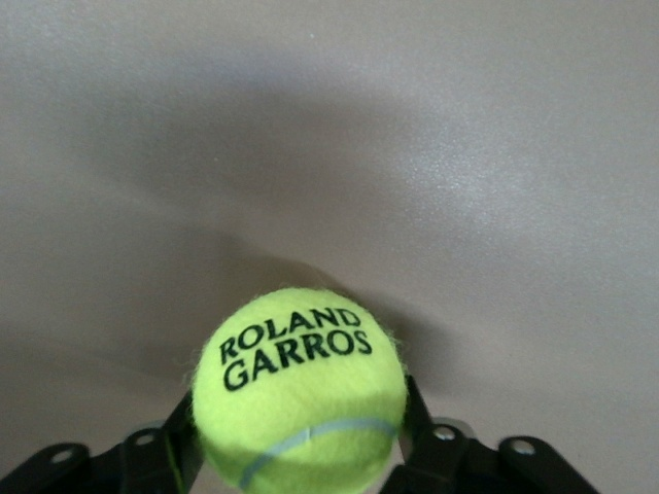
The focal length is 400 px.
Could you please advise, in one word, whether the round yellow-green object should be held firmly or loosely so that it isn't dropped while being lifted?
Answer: Firmly
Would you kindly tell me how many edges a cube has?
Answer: Twelve edges
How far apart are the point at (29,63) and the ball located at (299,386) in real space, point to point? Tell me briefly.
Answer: It comes to 14.3 cm.
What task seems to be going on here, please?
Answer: Gripping a tennis ball
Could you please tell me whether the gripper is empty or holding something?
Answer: The gripper is holding a tennis ball between its fingers.
